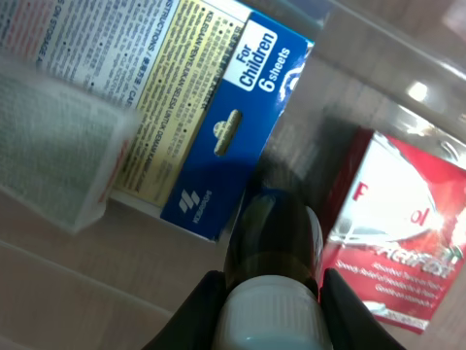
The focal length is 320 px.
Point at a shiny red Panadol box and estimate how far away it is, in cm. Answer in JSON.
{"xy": [411, 209], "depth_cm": 14.2}
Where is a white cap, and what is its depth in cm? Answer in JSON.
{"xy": [271, 314], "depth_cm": 6.7}
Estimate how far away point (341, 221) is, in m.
0.14
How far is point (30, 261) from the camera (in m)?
0.19
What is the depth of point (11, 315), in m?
0.20
